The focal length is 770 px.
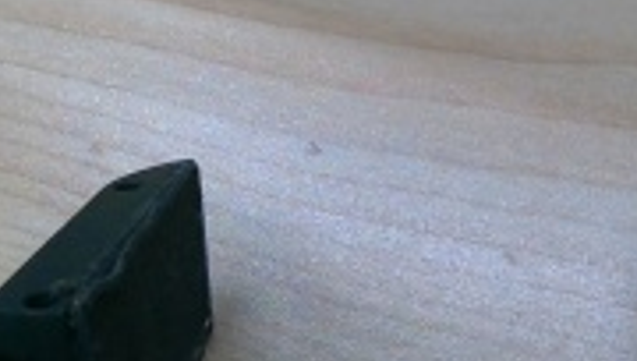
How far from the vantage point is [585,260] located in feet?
0.35

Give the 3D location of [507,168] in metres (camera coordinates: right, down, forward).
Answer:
(0.029, -0.002, 0.114)

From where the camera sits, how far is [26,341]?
6.4cm

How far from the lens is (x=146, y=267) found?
76 millimetres

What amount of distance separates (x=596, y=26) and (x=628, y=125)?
0.065 feet

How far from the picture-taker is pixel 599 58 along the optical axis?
0.12 m

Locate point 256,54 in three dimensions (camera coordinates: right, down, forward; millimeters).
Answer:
(-10, -21, 128)

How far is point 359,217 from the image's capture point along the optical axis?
0.368ft

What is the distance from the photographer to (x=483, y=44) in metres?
0.13

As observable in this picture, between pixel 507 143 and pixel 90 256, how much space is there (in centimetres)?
6.8

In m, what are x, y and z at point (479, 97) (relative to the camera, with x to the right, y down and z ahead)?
(0.026, -0.013, 0.121)

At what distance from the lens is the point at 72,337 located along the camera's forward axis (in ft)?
0.21

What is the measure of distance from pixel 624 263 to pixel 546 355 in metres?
0.02

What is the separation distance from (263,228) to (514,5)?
0.189 ft

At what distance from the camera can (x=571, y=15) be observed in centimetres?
12.7

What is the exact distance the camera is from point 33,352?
0.212 feet

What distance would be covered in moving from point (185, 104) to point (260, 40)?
0.02 metres
